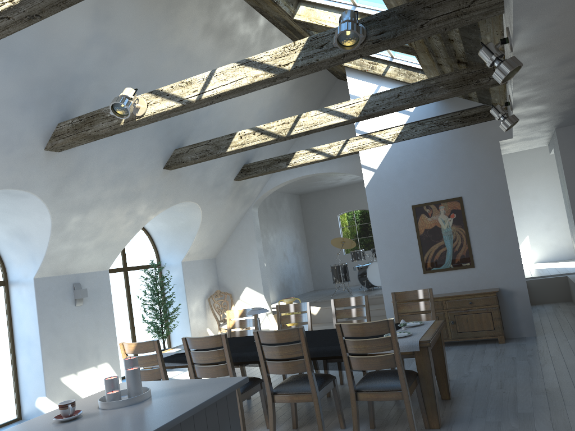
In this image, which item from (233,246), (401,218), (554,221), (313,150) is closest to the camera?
(401,218)

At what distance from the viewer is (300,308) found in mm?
6219

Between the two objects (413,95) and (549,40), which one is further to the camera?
(413,95)

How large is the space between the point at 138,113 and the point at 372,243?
1064 cm

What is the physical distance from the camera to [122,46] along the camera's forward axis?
205 inches

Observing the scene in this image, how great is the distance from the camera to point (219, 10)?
5926mm

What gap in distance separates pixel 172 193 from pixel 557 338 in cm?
580

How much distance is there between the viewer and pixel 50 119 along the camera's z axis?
511 cm

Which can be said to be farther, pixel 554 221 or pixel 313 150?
pixel 554 221

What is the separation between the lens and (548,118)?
6037mm

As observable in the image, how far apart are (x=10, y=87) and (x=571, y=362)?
20.7ft

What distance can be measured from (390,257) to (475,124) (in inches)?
91.4

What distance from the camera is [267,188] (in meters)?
10.0

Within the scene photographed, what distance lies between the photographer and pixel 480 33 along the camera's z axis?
4.43m

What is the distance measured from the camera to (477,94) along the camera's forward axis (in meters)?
6.71

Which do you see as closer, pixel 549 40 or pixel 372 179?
pixel 549 40

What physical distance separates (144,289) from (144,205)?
88.5 inches

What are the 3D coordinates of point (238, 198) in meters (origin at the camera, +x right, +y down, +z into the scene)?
(-0.94, -0.33, 9.52)

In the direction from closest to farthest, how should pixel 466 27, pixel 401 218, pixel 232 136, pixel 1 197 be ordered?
pixel 466 27
pixel 1 197
pixel 232 136
pixel 401 218

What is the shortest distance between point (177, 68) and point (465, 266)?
15.8 ft

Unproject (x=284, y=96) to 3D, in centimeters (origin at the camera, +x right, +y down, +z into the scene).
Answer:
(-4, -200, 838)

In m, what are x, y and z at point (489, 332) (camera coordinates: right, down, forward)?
(2.76, 1.60, 6.80)

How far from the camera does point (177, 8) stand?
17.8 feet
